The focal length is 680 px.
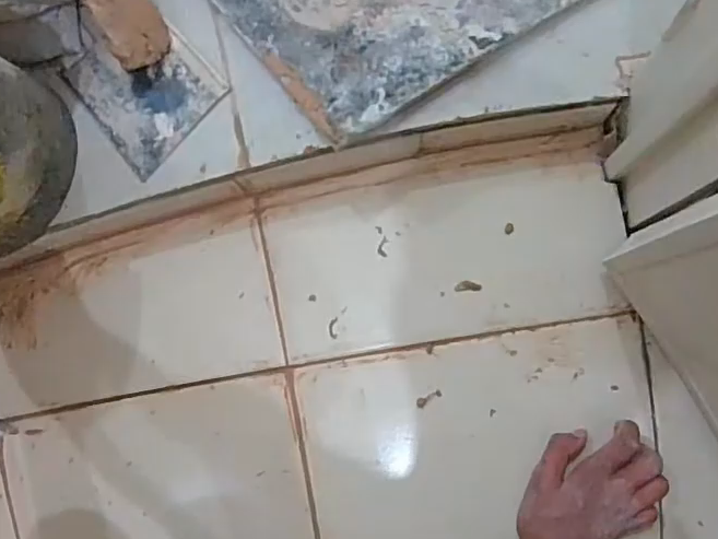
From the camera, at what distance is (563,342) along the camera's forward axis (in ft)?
1.753

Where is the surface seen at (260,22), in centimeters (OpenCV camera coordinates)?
(-6.7, -19.1, 49.0)

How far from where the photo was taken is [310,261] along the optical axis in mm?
551

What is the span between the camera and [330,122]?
0.475m

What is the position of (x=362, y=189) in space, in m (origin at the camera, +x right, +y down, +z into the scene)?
(0.004, -0.065, 0.549)

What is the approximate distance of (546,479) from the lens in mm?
500

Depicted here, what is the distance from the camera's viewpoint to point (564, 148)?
53.7cm

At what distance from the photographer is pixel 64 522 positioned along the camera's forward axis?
0.557m

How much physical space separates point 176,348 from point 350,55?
283 millimetres

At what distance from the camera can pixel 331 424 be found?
1.795ft

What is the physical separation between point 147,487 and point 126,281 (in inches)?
7.28

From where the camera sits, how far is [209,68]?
505mm

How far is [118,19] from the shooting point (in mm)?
472

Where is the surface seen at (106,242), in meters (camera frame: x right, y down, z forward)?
(-0.218, -0.029, 0.564)
